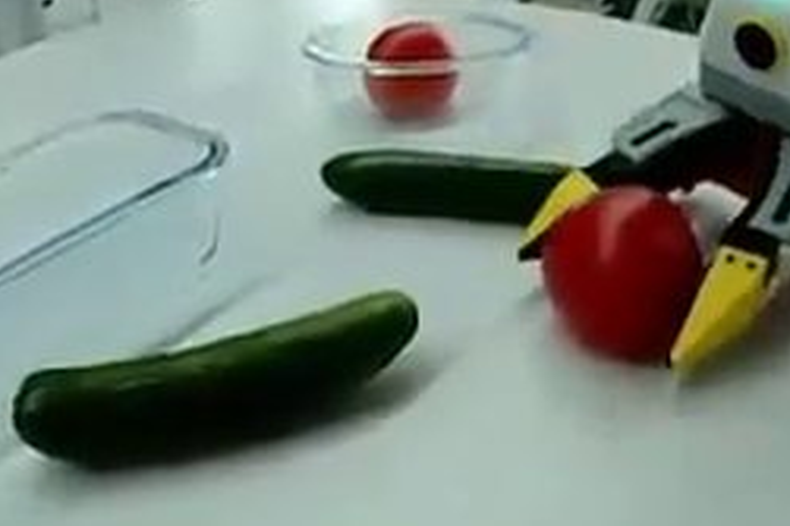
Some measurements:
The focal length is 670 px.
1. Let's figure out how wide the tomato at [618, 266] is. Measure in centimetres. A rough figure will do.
6 cm
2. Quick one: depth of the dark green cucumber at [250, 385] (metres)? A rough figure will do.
0.22 m
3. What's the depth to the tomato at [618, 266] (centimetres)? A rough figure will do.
25 cm
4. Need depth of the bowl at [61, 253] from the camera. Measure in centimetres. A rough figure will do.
23 cm
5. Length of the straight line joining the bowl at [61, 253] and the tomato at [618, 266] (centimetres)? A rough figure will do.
22 cm
